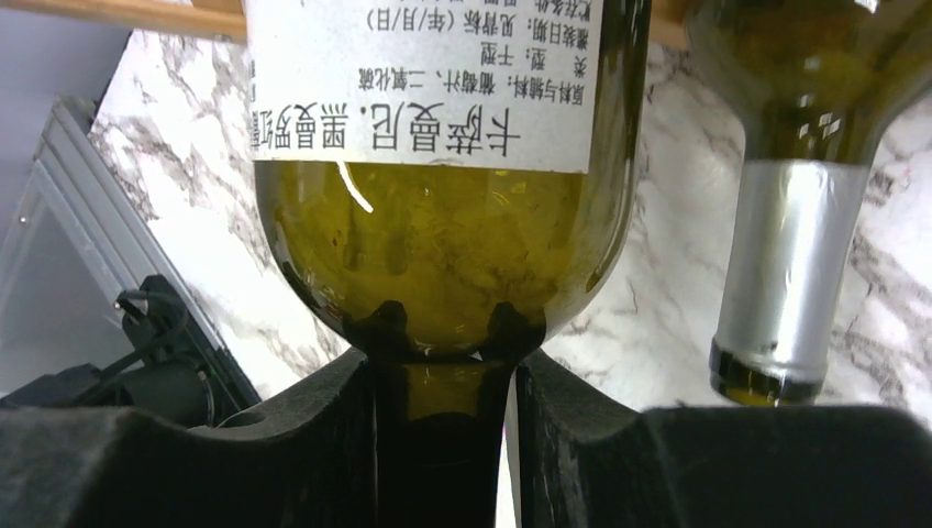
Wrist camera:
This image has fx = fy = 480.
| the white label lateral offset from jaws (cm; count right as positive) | -0.4 |
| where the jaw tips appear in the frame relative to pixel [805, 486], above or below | above |
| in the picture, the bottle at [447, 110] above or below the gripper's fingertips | above |
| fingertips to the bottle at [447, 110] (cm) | 9.2 |
